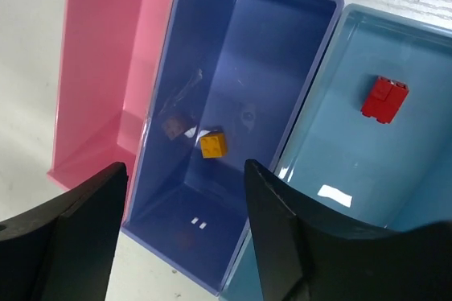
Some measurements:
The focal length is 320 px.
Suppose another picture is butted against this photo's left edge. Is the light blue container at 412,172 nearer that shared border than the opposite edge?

no

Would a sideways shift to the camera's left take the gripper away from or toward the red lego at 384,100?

away from

